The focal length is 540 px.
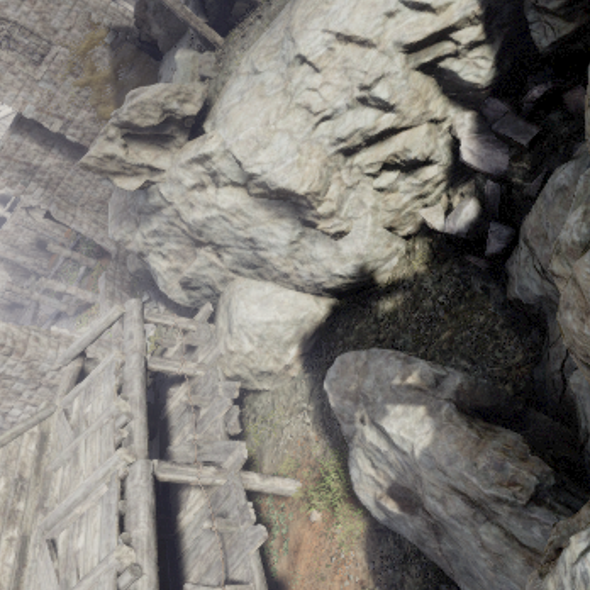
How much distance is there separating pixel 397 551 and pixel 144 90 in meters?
13.4

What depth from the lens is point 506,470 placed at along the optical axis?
7.51 metres

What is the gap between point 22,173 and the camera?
31858 mm

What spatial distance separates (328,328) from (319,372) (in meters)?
1.28

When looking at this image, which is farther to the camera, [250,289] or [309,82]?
[250,289]

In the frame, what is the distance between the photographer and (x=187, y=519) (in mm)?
14804

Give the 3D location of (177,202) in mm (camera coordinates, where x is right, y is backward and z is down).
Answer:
(-3386, -16862, -2843)

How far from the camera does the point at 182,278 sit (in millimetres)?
19288

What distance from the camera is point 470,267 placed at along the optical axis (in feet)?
41.1

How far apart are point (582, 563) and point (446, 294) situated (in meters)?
9.93

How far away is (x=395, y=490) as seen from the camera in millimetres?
10489

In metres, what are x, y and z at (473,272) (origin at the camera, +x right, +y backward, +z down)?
(4.26, -12.36, -0.55)

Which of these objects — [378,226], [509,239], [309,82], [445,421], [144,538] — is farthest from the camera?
[378,226]

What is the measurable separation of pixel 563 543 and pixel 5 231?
53.5 meters

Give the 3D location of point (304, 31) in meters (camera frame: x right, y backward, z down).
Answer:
(0.25, -13.14, -6.64)

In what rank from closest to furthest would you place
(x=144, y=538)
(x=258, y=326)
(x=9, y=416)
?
1. (x=144, y=538)
2. (x=258, y=326)
3. (x=9, y=416)

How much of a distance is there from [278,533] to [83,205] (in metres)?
24.4

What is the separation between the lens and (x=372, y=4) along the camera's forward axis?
12128 mm

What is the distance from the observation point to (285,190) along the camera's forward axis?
542 inches

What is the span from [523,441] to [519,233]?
14.8 feet

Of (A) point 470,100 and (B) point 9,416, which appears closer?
(A) point 470,100

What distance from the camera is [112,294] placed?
28.8m

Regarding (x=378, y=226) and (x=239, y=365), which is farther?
(x=239, y=365)
